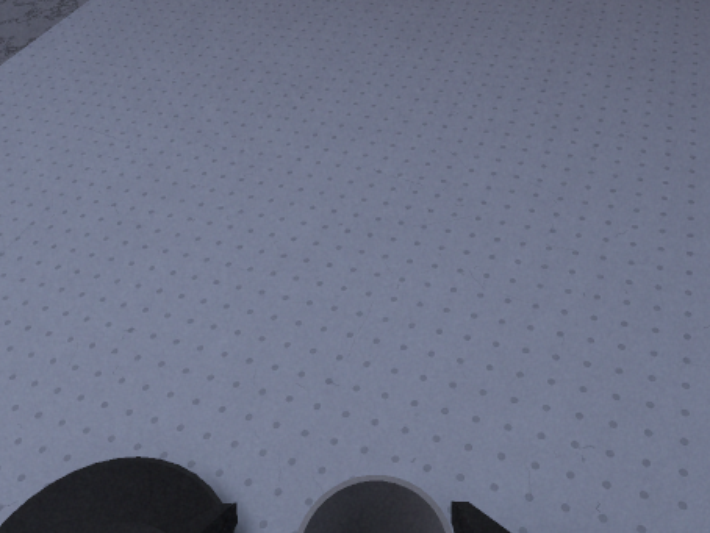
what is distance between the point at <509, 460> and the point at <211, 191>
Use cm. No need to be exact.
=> 39 cm.
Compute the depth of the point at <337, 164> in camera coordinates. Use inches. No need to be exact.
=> 24 in.
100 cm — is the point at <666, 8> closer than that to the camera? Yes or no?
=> Yes.
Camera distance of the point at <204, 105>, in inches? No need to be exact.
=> 28 in.
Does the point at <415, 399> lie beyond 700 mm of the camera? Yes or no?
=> No.
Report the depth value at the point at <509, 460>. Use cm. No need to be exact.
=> 37 cm.
